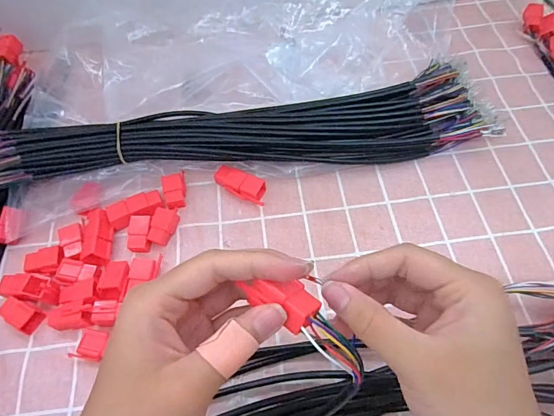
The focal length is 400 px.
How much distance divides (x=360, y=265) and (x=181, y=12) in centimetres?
38.7

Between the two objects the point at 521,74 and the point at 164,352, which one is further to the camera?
the point at 521,74

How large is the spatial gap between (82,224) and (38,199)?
58mm

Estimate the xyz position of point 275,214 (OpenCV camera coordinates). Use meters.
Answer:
(-0.001, 0.006, 0.377)

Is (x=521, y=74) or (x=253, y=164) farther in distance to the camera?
(x=521, y=74)

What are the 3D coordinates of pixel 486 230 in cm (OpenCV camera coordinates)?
(18.6, 2.0, 35.6)

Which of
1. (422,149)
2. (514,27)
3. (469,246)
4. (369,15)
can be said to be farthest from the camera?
(514,27)

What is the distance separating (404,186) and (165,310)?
27.8 cm

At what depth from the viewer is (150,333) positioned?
173 mm

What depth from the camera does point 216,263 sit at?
0.601 ft

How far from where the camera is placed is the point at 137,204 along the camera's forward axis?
36.7 centimetres

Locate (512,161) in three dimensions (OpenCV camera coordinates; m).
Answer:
(0.231, -0.046, 0.395)

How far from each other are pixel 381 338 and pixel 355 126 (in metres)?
0.261

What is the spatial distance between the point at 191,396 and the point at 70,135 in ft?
1.009

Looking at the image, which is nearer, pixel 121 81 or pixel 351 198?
pixel 351 198

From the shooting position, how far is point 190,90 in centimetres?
42.1

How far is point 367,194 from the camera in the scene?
383 mm

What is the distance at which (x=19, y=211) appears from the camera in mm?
369

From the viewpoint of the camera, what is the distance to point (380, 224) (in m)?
0.367

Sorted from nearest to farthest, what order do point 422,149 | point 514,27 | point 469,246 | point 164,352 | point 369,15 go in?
1. point 164,352
2. point 469,246
3. point 422,149
4. point 369,15
5. point 514,27

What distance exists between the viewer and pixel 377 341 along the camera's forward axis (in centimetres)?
17.8

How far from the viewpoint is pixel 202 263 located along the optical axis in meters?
0.183

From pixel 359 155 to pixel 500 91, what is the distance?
188 millimetres
